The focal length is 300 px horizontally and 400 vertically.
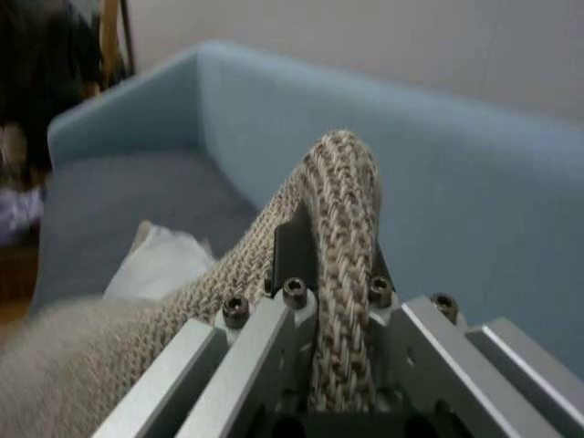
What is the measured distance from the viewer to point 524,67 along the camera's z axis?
0.444 m

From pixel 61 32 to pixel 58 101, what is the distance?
0.898 feet

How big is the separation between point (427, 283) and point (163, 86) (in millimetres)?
1178

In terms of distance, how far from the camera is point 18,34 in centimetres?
132.2

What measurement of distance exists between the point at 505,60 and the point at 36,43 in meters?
1.852

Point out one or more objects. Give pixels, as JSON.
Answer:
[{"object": "sweater", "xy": [343, 182]}]

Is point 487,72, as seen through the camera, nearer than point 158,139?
Yes

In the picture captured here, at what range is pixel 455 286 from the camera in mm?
452

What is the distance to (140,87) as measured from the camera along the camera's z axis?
119.4 cm

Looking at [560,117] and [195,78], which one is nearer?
[560,117]

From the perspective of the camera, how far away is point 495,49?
47.1 centimetres

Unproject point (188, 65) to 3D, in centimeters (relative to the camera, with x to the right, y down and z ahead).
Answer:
(-43.7, -50.3, 127.1)

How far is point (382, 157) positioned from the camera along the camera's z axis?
0.552 m

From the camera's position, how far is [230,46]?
1.067m

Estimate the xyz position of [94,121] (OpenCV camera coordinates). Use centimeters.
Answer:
(-76.0, -28.8, 114.0)

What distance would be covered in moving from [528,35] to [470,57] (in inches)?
3.29

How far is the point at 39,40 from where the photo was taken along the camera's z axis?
1.391 metres
